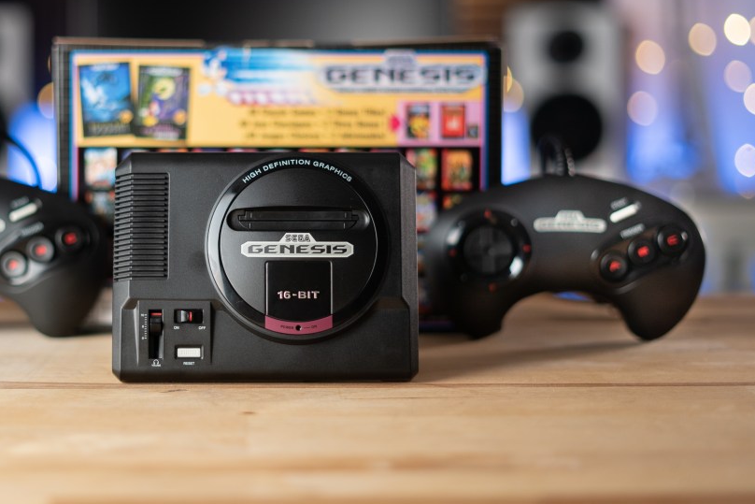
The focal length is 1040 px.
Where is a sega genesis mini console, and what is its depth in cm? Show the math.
Pixel: (264, 267)
Edge pixels: (115, 267), (415, 267)
Size in pixels = 415 − 115 = 300 px
Physical size ≈ 14.2 cm
Depth = focal length × physical size ÷ size in pixels = 1040 × 14.2 ÷ 300 = 49.2 cm
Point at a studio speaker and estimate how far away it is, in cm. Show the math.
Pixel: (572, 79)
Edge pixels: (545, 4), (605, 177)
Size in pixels = √((605 − 545)² + (177 − 4)²) = 183 px
Physical size ≈ 35.1 cm
Depth = focal length × physical size ÷ size in pixels = 1040 × 35.1 ÷ 183 = 199.5 cm
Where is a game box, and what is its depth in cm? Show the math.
Pixel: (279, 108)
Edge pixels: (54, 98), (498, 115)
Size in pixels = √((498 − 54)² + (115 − 98)²) = 444 px
Physical size ≈ 26.7 cm
Depth = focal length × physical size ÷ size in pixels = 1040 × 26.7 ÷ 444 = 62.5 cm
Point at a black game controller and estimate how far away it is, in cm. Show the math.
Pixel: (564, 252)
Edge pixels: (425, 253), (704, 253)
Size in pixels = 704 − 425 = 279 px
Physical size ≈ 15.3 cm
Depth = focal length × physical size ÷ size in pixels = 1040 × 15.3 ÷ 279 = 57.0 cm
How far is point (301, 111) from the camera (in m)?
0.624
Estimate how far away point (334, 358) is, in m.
0.489
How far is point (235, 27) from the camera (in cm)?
159.4
